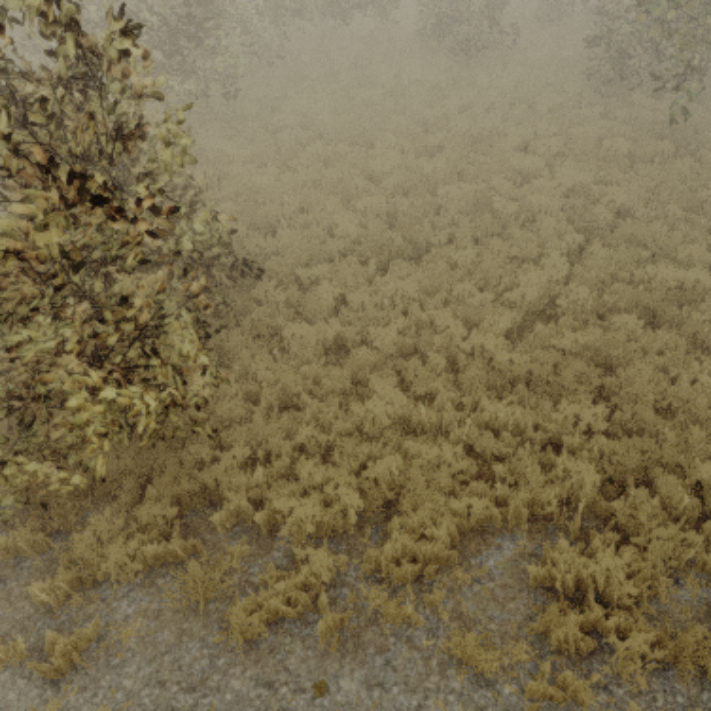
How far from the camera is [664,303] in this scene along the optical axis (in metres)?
9.13

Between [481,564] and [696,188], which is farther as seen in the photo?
[696,188]

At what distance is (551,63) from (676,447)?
15871mm

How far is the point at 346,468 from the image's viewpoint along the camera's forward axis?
24.1 feet

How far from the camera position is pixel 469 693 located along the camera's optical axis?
5.54 m

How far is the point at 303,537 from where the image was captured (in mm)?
6648

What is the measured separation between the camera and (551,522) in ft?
22.6

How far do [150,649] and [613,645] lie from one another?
14.1 feet

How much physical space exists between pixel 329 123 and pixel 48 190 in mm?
13671

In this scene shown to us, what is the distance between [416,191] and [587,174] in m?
3.71

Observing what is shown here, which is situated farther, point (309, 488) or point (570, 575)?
point (309, 488)

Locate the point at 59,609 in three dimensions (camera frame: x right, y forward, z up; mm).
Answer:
(-2995, 6359, -2562)

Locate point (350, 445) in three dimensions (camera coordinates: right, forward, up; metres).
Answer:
(-0.05, 7.52, -1.09)

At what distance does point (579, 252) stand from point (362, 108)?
26.9 feet

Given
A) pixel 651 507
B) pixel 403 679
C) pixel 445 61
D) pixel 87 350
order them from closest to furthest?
pixel 87 350 → pixel 403 679 → pixel 651 507 → pixel 445 61

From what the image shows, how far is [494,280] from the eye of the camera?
33.5 feet

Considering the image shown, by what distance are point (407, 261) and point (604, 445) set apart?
5304 millimetres

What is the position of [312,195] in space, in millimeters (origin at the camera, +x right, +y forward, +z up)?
(-881, 12586, 3386)

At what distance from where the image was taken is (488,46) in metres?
20.8

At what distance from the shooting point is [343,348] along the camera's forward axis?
31.3 ft

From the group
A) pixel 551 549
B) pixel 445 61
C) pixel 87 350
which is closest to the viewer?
pixel 87 350

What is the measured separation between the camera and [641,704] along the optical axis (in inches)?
212
